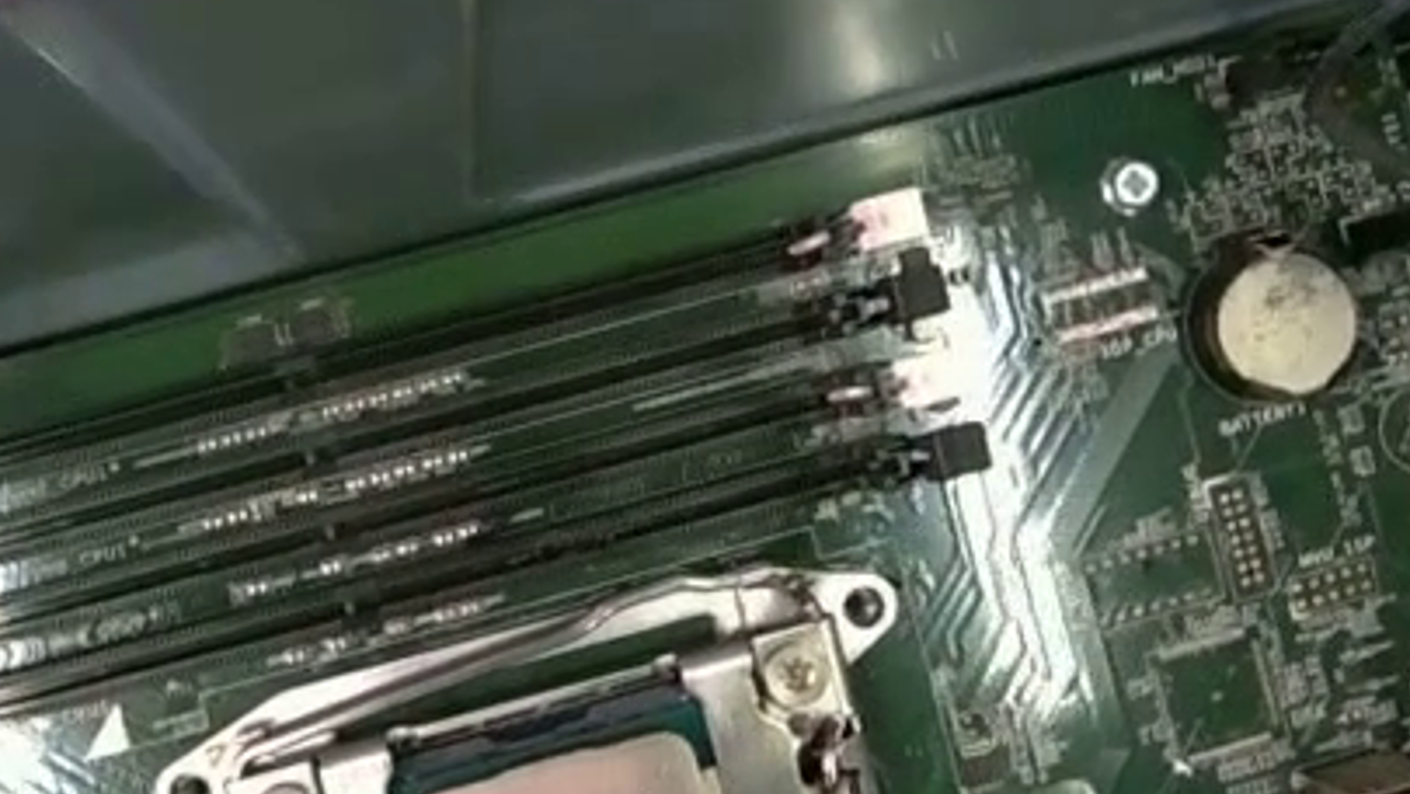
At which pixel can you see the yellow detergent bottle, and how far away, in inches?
I'd need a view that shows the yellow detergent bottle, and this one doesn't.
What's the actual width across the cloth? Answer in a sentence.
No cloth in view, so I can't say.
